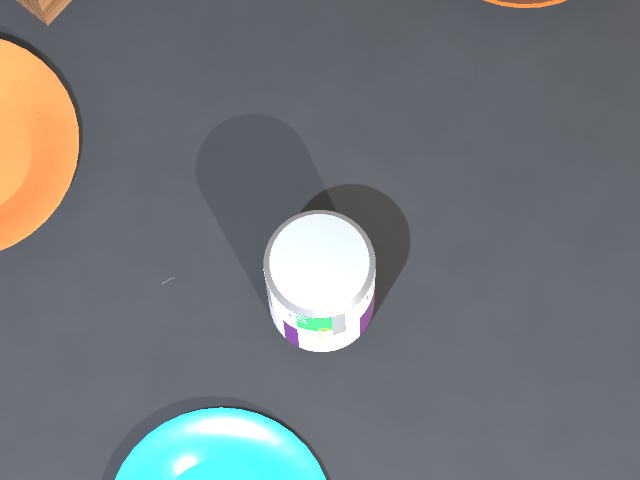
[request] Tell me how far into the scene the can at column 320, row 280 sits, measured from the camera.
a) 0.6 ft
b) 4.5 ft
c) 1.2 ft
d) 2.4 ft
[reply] b) 4.5 ft
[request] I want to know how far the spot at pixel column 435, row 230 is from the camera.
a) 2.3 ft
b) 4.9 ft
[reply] b) 4.9 ft
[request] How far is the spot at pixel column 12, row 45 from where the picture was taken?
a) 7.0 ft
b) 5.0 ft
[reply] b) 5.0 ft
